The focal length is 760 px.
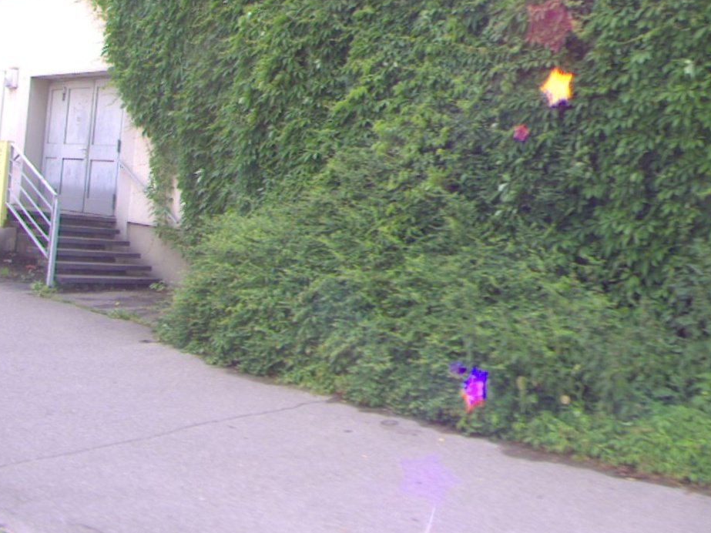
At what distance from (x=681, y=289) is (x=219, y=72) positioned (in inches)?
265

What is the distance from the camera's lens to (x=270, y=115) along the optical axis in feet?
29.4

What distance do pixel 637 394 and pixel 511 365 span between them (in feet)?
2.83

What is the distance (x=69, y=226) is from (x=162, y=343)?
5084 mm

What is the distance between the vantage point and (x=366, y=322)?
6231mm

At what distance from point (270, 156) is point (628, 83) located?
4.44 m

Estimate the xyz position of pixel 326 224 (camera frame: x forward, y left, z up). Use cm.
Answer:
(690, 24, 36)

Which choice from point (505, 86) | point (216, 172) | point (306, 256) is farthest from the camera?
point (216, 172)

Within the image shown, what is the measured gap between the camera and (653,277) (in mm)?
5698

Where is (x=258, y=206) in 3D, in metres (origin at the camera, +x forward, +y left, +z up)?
(7.84, 0.94, 0.58)

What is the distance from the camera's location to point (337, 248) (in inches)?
267

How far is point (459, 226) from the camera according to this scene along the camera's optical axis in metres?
6.57

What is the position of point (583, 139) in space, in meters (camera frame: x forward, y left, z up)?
(6.12, -1.90, 1.02)

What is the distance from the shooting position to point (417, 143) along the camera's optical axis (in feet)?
23.2

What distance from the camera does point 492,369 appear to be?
5.32 metres

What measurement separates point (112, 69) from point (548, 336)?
9.63 metres

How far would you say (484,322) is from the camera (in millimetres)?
5573

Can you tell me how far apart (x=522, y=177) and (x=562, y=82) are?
851 millimetres

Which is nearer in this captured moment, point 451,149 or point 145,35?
point 451,149

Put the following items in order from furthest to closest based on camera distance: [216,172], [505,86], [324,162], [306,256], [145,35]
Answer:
[145,35] > [216,172] > [324,162] > [306,256] > [505,86]

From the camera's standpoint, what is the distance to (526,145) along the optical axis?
640cm

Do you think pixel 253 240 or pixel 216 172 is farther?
pixel 216 172
